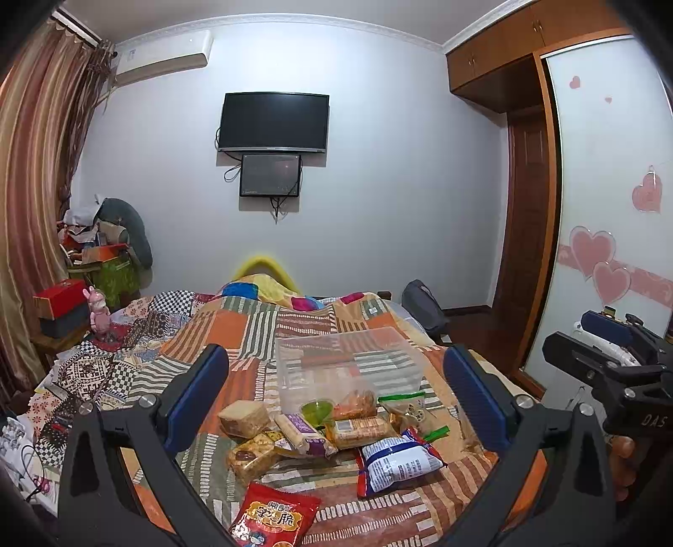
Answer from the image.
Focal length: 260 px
Now find how far the spot at (423, 212) is from the spot at (406, 376). Answer in meters. Return JSON.
Answer: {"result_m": 1.73}
Could you estimate how far the spot at (406, 376) is from the camera? Answer in meters. Return JSON.
Answer: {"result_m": 0.41}
depth from camera for the spot at (423, 212)
Answer in meters. Return JSON.
Answer: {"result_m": 1.91}
Which is the far one, the spot at (202, 299) or the spot at (547, 211)? Return JSON.
Answer: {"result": "spot at (547, 211)"}
What is the depth value of the spot at (488, 84)? Answer in meters. Return JSON.
Answer: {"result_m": 1.37}
